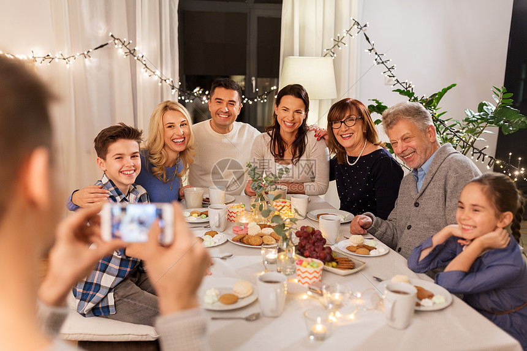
the smartphone @ (x=136, y=222) tip-to-tip length - 0.4 feet
the white lampshade range from camera - 13.6 feet
distance between the smartphone @ (x=136, y=222) and the white lampshade @ (x=310, y=76) - 10.8 feet
